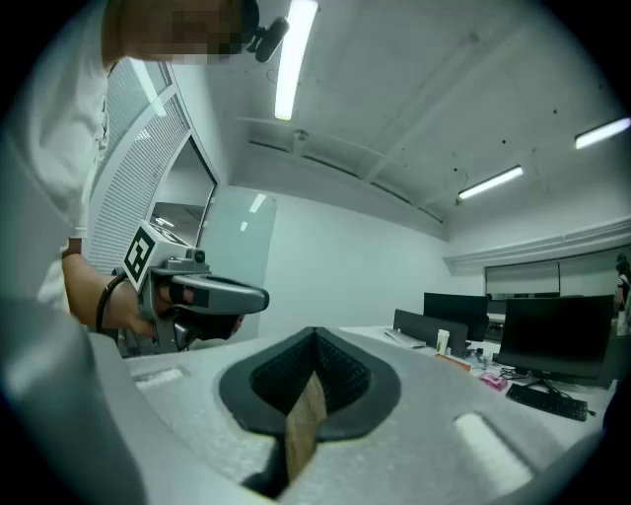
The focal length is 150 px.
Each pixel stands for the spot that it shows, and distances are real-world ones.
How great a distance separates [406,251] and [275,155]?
10.682 feet

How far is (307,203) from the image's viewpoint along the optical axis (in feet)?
7.903

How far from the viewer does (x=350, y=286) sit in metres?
2.317

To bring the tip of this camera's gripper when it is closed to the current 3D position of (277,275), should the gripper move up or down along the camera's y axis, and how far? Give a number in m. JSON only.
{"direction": "down", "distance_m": 0.296}

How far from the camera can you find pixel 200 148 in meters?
1.139

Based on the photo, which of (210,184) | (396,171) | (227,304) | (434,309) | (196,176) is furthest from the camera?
(396,171)

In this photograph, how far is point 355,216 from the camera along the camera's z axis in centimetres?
261.6

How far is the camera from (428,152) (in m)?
1.932

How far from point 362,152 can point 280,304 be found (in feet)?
9.994

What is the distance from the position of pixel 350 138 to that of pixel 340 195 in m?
1.061

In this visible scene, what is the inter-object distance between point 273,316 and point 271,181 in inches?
85.00

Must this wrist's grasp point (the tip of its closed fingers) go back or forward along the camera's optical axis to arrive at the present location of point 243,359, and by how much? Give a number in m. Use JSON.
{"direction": "back", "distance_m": 0.054}

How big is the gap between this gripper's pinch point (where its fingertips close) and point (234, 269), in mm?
2041

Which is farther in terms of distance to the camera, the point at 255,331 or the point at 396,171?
the point at 396,171

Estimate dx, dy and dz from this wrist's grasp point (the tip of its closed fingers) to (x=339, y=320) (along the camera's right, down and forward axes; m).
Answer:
(0.371, 1.019, 2.066)

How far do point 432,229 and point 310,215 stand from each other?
3.325m

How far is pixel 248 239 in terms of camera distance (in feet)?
6.457

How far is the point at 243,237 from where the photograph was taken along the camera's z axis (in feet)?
6.357

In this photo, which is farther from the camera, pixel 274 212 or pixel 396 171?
pixel 396 171

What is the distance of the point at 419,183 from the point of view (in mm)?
2767

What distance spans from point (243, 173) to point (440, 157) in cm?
352.5

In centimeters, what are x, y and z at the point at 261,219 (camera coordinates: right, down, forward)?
(-80.6, -47.2, 208.9)

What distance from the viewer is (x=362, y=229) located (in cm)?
259.7

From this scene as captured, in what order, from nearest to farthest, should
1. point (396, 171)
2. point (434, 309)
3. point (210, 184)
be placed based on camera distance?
1. point (434, 309)
2. point (210, 184)
3. point (396, 171)

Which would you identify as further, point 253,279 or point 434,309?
point 253,279

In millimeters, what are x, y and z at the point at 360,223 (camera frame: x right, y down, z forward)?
(803, -510, 2611)

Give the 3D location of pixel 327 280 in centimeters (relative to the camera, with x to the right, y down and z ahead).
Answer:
(17.7, 45.0, 224.0)
